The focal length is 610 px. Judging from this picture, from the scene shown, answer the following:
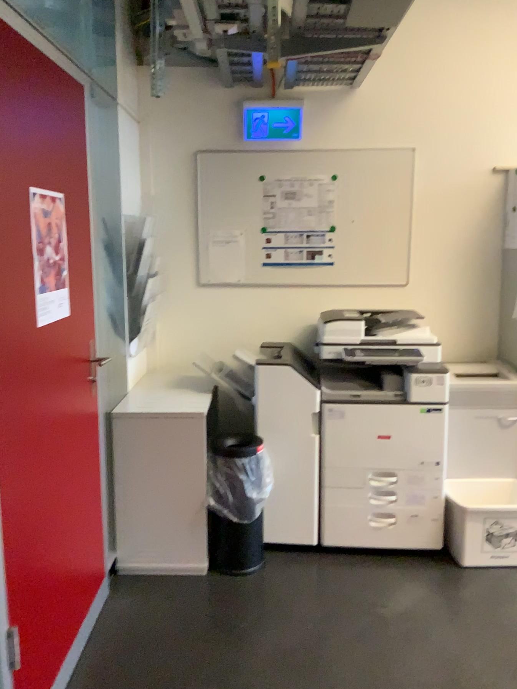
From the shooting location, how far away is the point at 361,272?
11.4 ft

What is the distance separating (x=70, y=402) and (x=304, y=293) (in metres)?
1.67

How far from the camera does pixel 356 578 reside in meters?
2.83

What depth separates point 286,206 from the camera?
341 centimetres

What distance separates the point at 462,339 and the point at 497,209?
750 millimetres

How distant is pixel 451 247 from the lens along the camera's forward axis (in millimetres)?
3459

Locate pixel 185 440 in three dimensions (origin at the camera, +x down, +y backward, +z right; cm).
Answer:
(43, -273, -32)

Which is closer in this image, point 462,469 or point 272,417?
point 272,417

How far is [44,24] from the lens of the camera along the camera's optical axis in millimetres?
2792

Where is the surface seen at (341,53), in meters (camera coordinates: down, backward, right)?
(-1.18, -2.47, 0.34)

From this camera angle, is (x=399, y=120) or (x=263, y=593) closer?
(x=263, y=593)

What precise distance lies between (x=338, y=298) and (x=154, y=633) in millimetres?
1968

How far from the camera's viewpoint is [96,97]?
2595 millimetres

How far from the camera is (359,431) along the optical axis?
292cm

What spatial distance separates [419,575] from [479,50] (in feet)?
8.89

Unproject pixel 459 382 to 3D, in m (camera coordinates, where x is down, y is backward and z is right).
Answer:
(0.19, -3.06, 1.00)

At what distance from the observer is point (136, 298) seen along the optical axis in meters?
3.06

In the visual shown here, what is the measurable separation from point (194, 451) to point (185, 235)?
1.32m

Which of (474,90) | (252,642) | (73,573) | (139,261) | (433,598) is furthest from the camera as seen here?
(474,90)

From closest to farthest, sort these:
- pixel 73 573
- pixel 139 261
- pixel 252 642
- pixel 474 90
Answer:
pixel 73 573 → pixel 252 642 → pixel 139 261 → pixel 474 90

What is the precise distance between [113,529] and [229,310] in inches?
53.3

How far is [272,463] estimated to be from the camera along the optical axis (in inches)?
117

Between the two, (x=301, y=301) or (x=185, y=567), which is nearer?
(x=185, y=567)
